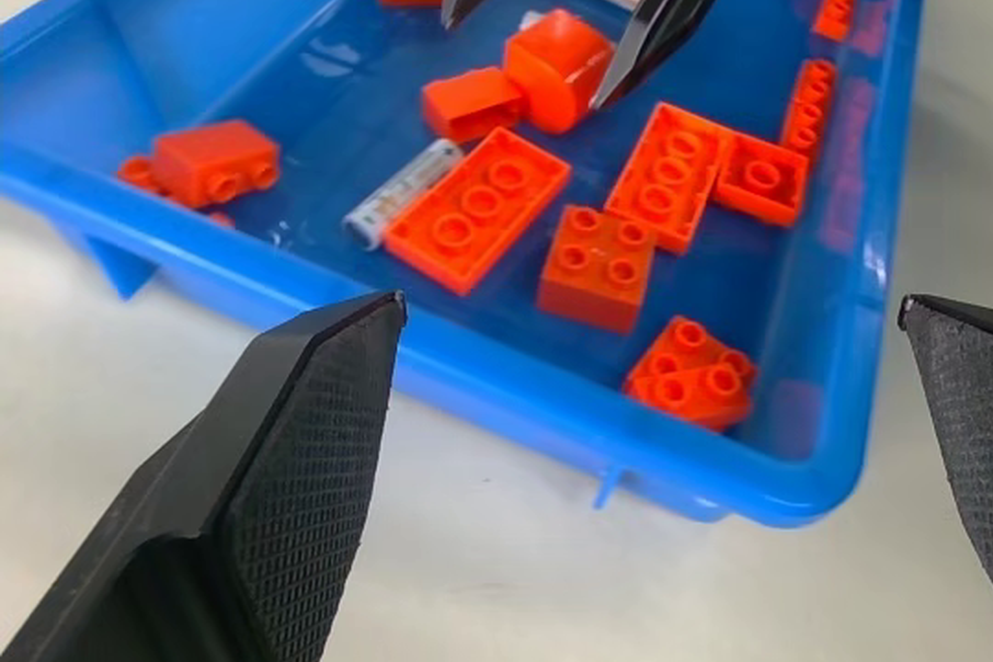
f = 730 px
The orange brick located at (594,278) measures 3 centimeters across.
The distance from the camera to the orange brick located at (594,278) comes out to 21 centimeters.
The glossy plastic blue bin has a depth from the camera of 20 centimeters.
